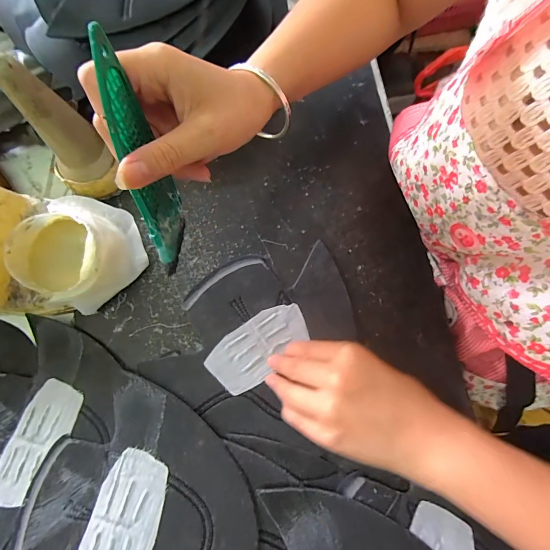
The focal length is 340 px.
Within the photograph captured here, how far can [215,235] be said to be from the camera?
1.108 feet

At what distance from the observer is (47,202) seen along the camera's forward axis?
0.297 meters

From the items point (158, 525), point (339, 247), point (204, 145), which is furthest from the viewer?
point (339, 247)

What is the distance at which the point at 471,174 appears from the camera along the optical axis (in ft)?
0.515

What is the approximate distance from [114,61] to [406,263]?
0.280 m

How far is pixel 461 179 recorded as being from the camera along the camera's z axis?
16.5cm

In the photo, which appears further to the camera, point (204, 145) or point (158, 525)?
point (158, 525)

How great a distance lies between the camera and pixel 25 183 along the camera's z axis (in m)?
0.376

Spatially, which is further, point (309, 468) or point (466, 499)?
point (309, 468)

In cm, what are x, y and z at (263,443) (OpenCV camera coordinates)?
(-0.9, 13.7, 28.0)

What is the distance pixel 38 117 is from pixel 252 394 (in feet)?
0.935

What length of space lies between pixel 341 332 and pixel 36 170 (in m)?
0.383

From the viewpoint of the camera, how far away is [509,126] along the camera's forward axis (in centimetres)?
18.3

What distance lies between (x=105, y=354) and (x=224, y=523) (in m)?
0.167

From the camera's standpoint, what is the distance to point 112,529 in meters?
0.255

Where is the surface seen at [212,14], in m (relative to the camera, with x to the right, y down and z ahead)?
(-0.055, -0.232, 0.288)

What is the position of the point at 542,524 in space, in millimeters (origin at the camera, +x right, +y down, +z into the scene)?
(146, 136, 189)

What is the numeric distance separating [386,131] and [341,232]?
13.3 cm

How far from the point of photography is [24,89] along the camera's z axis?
0.788ft

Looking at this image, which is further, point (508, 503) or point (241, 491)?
point (241, 491)

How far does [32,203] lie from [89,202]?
48mm

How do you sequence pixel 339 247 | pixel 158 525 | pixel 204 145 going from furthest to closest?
pixel 339 247 → pixel 158 525 → pixel 204 145

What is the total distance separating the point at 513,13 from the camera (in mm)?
174
